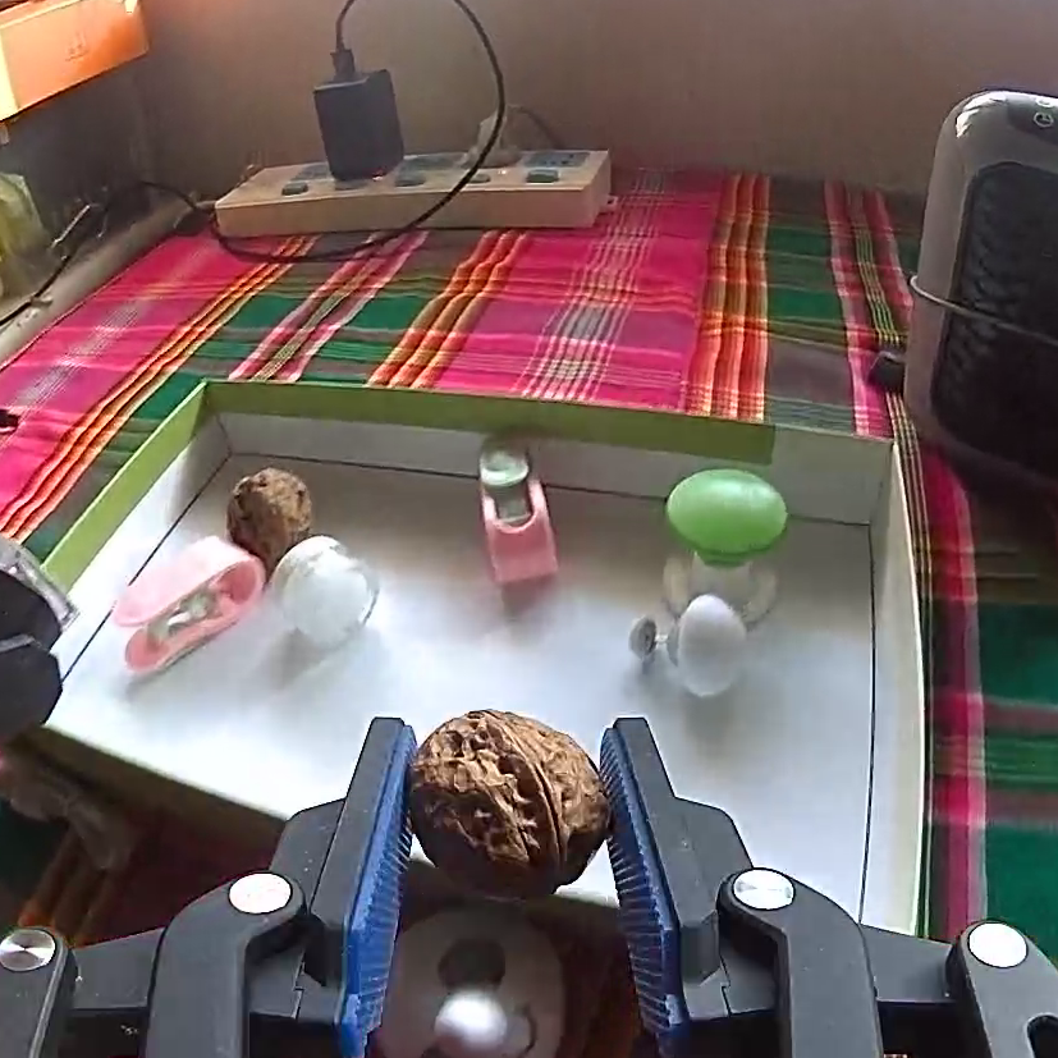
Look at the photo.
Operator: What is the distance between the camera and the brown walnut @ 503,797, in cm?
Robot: 10.4cm
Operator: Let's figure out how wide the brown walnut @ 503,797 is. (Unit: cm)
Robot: 3.0cm
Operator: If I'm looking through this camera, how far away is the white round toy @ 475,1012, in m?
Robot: 0.130m
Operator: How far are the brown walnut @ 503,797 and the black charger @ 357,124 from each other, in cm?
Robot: 45.4cm
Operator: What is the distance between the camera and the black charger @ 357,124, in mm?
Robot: 436mm
